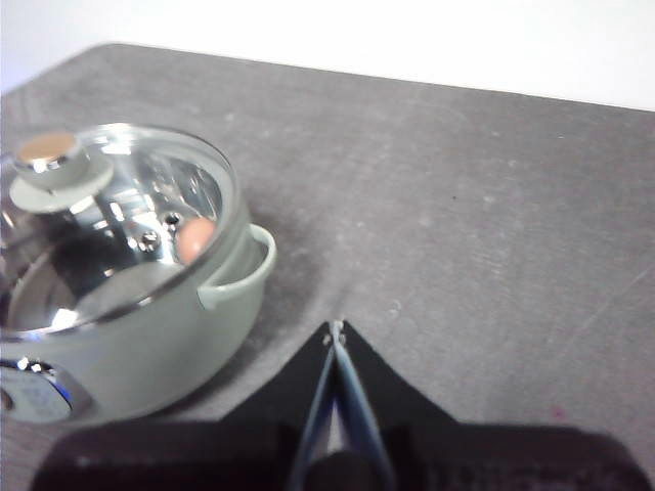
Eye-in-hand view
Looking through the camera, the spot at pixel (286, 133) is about 67.5 cm away.
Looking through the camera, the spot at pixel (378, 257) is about 49.3 cm away.
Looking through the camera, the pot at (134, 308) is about 28.5 cm away.
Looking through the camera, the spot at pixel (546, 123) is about 66.1 cm away.
